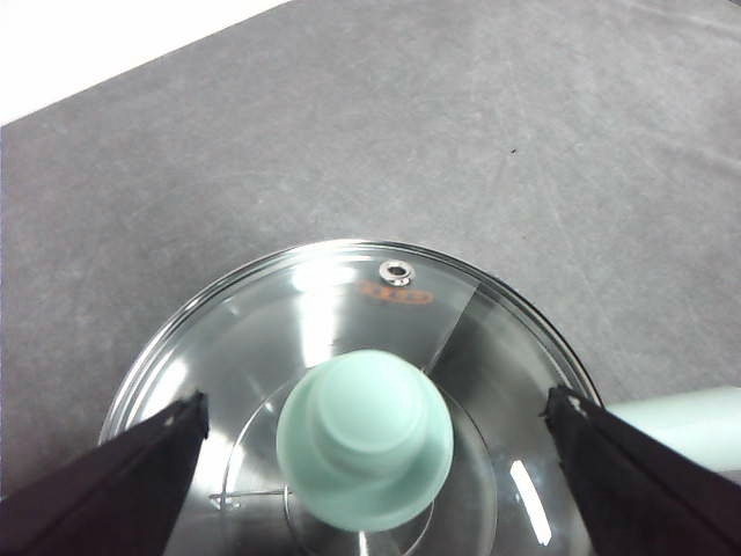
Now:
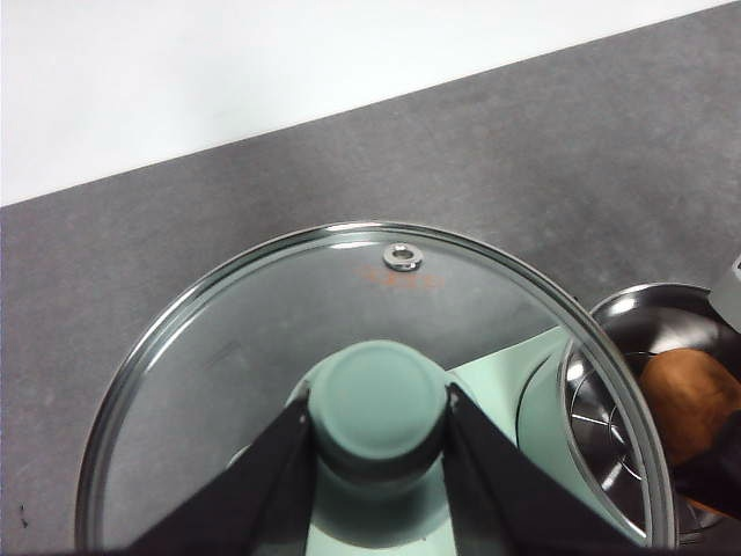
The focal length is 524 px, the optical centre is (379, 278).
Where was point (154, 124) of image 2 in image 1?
out of view
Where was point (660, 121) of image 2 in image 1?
[385, 67]
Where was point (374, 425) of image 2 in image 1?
moved
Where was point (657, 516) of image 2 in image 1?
moved
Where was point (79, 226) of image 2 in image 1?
out of view
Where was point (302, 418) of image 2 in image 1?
on the gripper
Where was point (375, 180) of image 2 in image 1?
[14, 217]
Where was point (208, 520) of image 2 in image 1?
on the gripper
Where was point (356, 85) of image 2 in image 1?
out of view
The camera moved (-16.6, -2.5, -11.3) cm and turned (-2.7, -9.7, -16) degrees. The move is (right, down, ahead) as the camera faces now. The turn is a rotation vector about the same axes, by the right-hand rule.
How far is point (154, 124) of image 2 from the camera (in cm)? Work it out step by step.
In image 1: out of view, so can't triangulate
Depth ≈ 48.2 cm
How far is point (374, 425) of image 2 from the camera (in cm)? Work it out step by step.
In image 1: it moved, so can't triangulate
Depth ≈ 10.5 cm
